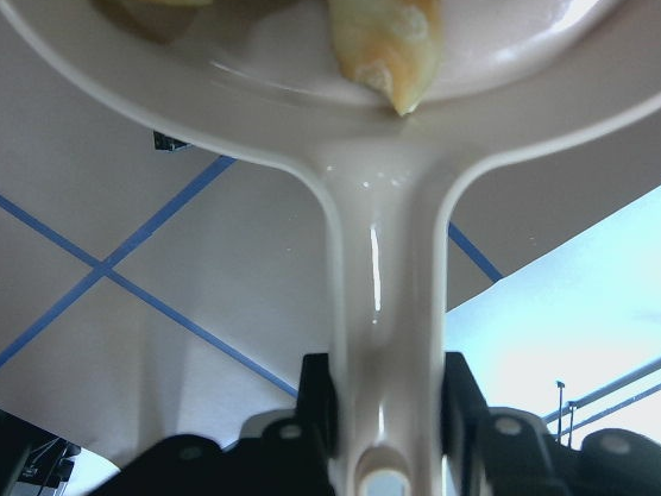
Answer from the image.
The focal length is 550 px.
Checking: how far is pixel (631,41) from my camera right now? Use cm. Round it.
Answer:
15 cm
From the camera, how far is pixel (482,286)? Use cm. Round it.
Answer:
46 cm
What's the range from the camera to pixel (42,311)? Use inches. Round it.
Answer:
18 in
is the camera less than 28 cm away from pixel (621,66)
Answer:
Yes
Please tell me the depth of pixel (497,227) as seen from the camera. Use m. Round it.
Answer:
0.43 m
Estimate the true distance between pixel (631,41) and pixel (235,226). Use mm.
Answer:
316 mm
